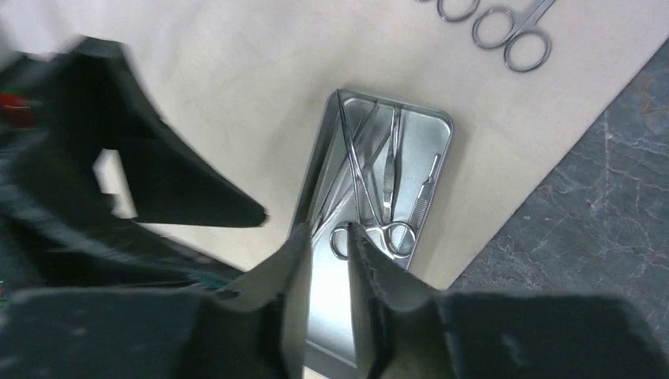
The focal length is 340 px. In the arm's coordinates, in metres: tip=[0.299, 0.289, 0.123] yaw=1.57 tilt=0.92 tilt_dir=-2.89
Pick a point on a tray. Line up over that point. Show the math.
Tray: pixel (426, 128)
Where the gripper would land: (376, 211)
Offset right in the image ≈ 0.036 m
Offset up in the image ≈ 0.060 m
Image right, in the arm's axes = (cos(yaw), sin(yaw)) = (cos(1.57), sin(1.57)) = (0.001, 1.000)
Image up, in the arm's axes = (-sin(yaw), cos(yaw)) = (-1.000, 0.001)
Move = offset right · image right + offset up · image up = 0.036 · (0.001, 1.000) + 0.060 · (-1.000, 0.001) = (-0.060, 0.036) m
Goal = tip + move = (0.299, 0.289) + (-0.060, 0.036) = (0.239, 0.325) m
Length of the move = √((-0.060)² + 0.036²) = 0.070 m
Lined up before moving (within 0.02 m)? 0.070 ≥ 0.02, so no
